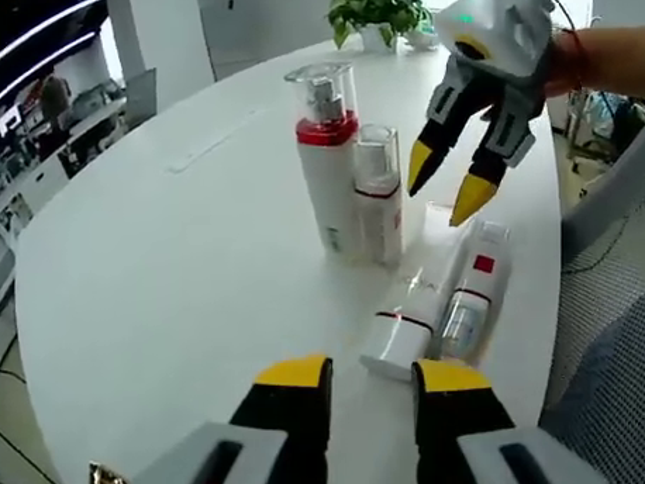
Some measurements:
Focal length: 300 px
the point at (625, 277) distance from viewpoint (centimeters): 14.6
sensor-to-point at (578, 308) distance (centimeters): 18.3
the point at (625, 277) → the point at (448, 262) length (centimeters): 16.4
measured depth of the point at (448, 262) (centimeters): 22.1
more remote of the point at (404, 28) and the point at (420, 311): point at (404, 28)
